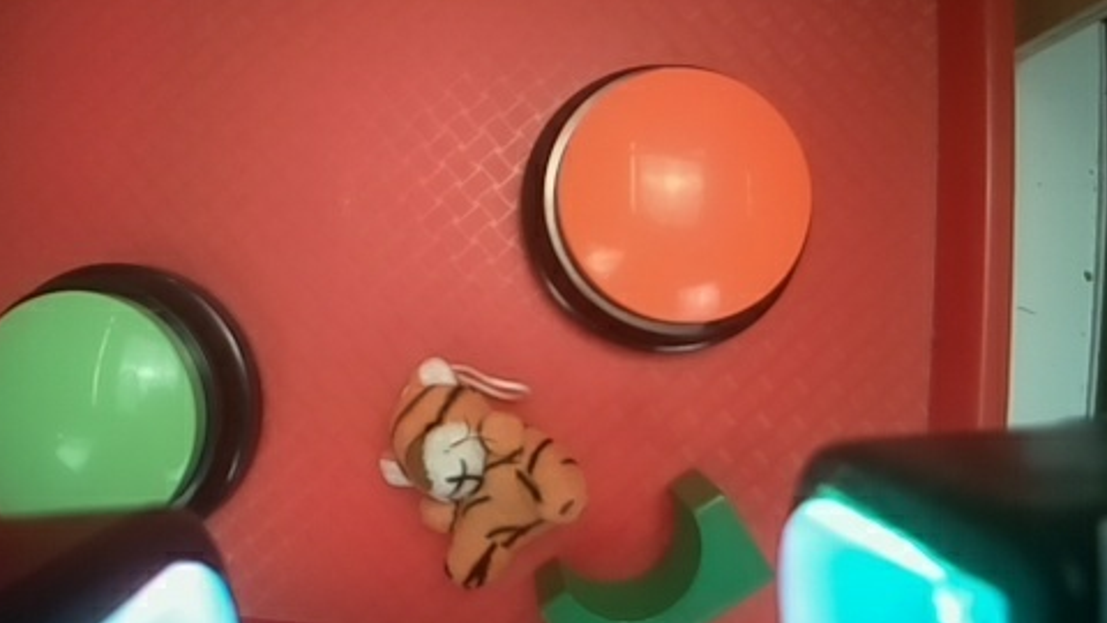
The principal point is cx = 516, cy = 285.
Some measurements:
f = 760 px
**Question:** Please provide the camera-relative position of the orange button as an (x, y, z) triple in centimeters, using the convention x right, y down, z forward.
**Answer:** [4.5, -2.3, 20.2]

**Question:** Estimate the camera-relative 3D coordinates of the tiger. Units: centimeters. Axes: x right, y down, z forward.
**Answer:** [-1.0, 5.1, 21.0]

